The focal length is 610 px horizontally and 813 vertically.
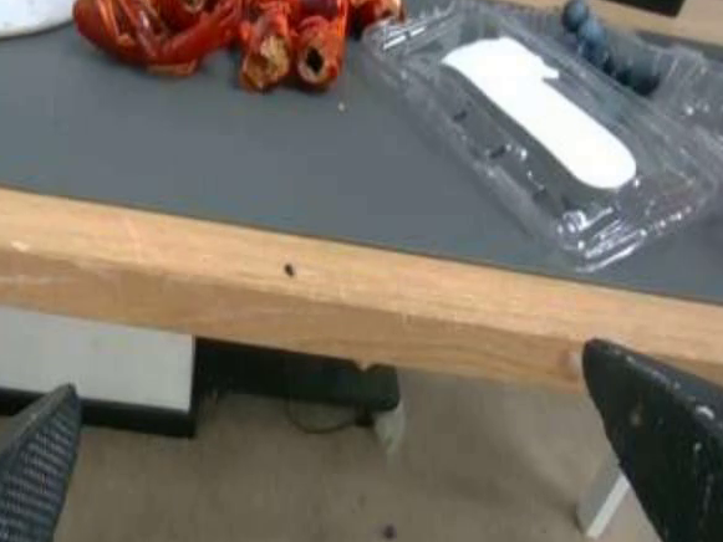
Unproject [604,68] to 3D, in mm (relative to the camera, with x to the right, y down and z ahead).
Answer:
(167, -105, 460)

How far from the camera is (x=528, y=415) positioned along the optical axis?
1.43 m

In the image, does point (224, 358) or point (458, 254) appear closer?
point (458, 254)

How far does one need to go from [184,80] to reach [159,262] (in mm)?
136

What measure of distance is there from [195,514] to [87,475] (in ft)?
0.66

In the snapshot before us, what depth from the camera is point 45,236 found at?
0.21 m

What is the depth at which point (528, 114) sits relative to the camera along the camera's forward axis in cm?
33.7

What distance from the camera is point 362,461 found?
3.923ft

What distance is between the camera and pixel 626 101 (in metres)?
0.37

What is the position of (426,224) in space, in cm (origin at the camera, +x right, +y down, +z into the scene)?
(2.8, -1.5, 28.3)

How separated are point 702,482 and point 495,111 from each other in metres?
0.26

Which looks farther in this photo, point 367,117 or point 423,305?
point 367,117

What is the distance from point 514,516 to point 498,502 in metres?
0.04

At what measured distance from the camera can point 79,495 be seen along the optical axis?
96.7cm

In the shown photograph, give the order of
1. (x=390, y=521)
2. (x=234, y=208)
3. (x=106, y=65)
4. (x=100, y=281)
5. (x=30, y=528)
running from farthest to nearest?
(x=390, y=521), (x=106, y=65), (x=234, y=208), (x=100, y=281), (x=30, y=528)

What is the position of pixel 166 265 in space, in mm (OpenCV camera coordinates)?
(-73, -1, 219)

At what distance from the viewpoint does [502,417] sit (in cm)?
139.7

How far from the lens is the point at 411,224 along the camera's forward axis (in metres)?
0.28

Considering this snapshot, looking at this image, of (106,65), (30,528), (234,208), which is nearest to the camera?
(30,528)

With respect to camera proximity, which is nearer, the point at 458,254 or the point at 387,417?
the point at 458,254

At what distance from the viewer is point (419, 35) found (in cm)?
40.8

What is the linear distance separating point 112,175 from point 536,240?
193mm

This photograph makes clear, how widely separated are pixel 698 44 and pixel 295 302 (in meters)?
0.60
